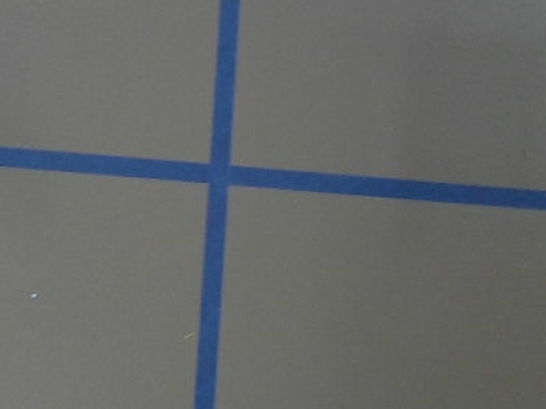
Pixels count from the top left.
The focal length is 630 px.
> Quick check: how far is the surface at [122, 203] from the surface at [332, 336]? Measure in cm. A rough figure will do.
12 cm
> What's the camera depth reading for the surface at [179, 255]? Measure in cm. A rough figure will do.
31 cm
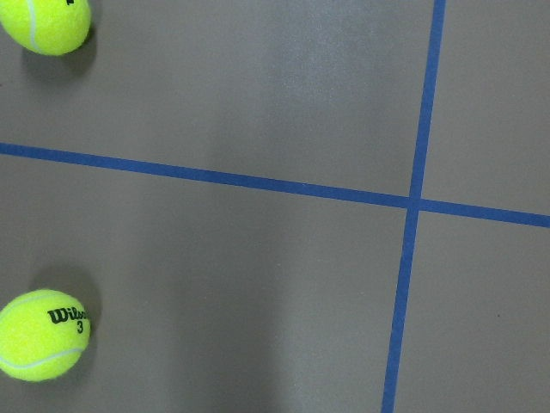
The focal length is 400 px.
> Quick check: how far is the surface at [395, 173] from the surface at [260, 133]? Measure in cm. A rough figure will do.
12 cm
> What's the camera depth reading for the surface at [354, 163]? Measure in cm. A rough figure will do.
35 cm
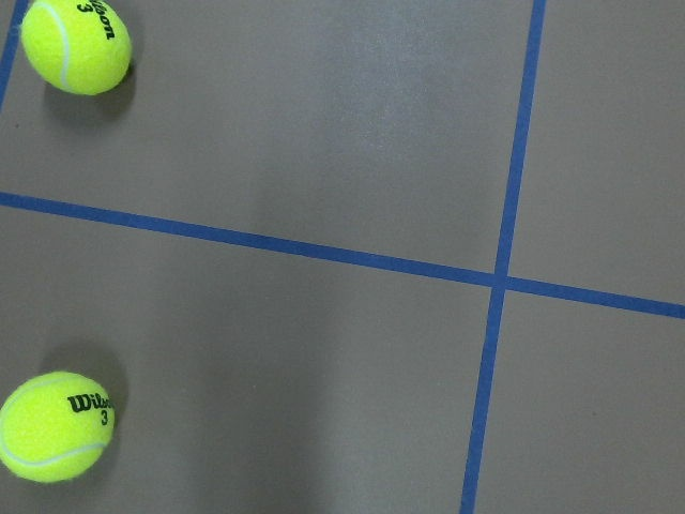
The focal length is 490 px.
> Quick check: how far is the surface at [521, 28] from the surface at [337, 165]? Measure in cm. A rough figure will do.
18 cm
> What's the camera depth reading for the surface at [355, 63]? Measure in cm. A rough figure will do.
39 cm
